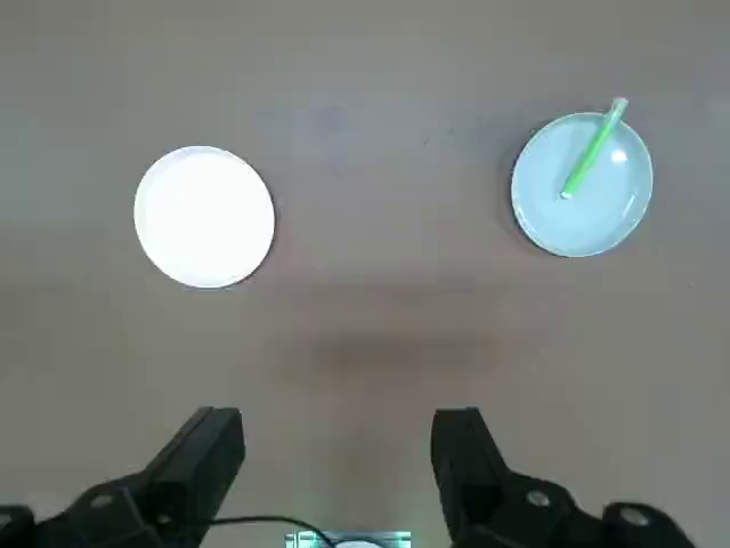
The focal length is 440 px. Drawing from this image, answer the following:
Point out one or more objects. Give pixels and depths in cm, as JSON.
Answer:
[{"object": "blue plate", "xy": [582, 218], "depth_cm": 59.0}, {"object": "white plate", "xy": [207, 216], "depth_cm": 58.5}, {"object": "green marker", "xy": [593, 150], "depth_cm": 56.4}]

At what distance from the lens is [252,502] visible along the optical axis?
0.664 m

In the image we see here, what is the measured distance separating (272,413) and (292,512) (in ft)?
0.531

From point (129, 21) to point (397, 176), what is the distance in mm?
388

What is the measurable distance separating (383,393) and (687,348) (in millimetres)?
442

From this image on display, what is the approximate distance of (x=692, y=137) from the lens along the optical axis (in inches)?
22.75

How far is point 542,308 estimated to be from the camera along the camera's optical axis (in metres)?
0.618

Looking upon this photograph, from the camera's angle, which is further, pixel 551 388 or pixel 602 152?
pixel 551 388

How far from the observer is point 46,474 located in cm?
65.7

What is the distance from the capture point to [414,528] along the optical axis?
2.202 feet

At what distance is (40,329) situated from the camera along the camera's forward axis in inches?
24.34

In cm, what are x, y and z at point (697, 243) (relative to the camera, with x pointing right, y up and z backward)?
(45.4, 4.8, -60.3)

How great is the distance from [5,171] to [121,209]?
0.157 m

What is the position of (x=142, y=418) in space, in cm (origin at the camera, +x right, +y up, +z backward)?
(-33.2, -20.5, -64.2)

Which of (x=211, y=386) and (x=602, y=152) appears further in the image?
(x=211, y=386)

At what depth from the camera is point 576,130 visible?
1.870 feet

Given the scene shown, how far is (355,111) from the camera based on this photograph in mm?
569
